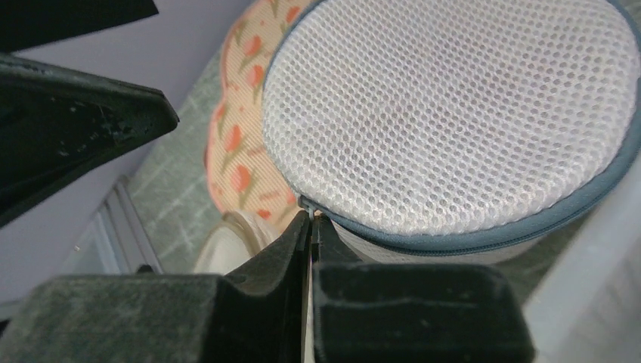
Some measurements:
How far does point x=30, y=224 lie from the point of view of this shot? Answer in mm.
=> That's 493 mm.
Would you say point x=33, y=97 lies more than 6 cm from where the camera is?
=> Yes
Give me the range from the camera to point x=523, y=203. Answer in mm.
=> Estimated at 108 mm.
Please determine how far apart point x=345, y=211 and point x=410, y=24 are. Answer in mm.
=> approx 98 mm
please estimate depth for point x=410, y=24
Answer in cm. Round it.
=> I'd say 16 cm.
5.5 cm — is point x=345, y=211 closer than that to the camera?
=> No
